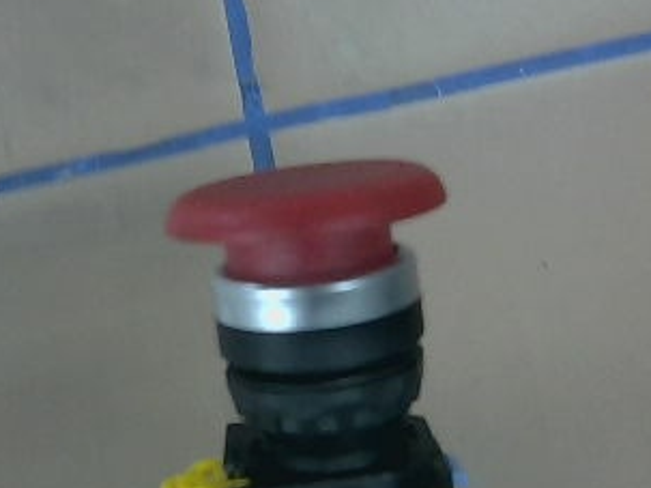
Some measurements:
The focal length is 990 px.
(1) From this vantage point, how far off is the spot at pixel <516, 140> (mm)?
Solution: About 460 mm
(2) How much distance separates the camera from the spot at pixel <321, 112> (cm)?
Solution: About 47.7 cm
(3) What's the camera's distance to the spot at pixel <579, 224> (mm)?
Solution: About 441 mm
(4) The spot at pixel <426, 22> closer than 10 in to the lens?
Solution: Nope
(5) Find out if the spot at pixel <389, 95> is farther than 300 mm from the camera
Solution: Yep
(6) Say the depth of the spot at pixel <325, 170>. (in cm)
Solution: About 14.1 cm
